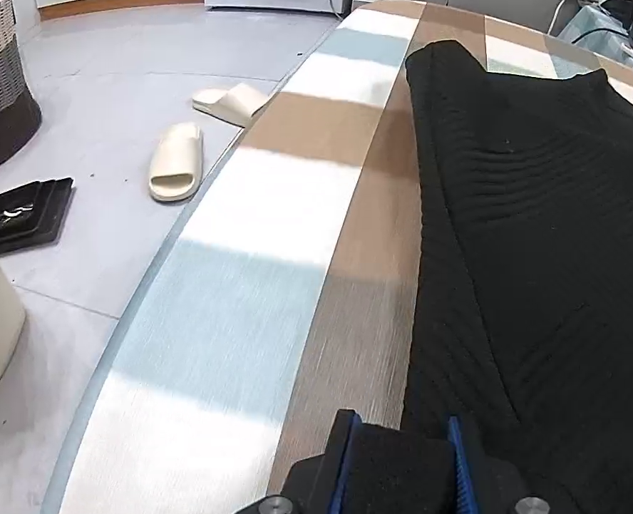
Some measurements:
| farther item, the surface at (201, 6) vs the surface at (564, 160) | the surface at (201, 6) |
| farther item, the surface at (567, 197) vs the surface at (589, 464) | the surface at (567, 197) |
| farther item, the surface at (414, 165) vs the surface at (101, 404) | the surface at (414, 165) |
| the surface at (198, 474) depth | 4.6 inches |
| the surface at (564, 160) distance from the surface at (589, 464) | 6.0 inches |
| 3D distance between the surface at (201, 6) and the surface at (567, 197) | 76.0 inches |
